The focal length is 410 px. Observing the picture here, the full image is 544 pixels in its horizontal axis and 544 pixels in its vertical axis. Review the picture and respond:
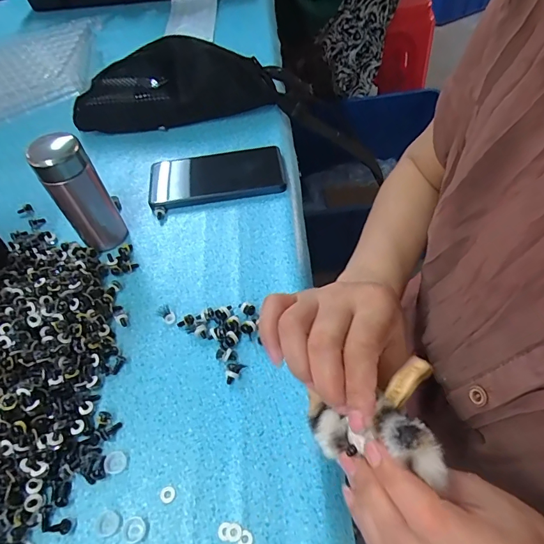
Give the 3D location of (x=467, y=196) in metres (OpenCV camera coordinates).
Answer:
(0.140, -0.054, 0.294)

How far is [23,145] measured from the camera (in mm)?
569

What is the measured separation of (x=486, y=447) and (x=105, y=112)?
0.583 m

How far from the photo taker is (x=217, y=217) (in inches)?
19.17

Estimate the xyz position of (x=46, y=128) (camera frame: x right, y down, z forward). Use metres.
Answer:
(-0.314, -0.200, 0.571)

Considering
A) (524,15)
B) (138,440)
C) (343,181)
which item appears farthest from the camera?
(343,181)

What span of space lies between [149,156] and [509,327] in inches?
18.97

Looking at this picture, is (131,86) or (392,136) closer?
(131,86)

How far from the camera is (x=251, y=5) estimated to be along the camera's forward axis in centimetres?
87.9

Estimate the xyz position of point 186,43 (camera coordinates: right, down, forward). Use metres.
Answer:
(-0.116, -0.310, 0.556)

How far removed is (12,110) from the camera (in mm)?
547

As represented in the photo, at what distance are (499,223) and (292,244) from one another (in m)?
0.224

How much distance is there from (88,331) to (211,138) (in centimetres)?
31.8

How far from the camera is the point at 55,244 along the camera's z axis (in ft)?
1.545

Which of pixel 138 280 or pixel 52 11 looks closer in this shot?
pixel 138 280

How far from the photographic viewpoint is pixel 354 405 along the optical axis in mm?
227

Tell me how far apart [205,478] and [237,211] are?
0.291 meters

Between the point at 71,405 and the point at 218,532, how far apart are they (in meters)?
0.164

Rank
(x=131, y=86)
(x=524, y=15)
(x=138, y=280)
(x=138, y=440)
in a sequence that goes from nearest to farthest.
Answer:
(x=524, y=15), (x=138, y=440), (x=138, y=280), (x=131, y=86)

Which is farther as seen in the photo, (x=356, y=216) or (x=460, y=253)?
(x=356, y=216)

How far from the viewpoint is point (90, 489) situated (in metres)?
0.322

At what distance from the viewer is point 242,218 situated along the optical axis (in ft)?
1.583

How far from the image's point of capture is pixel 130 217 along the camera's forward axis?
49.4 cm
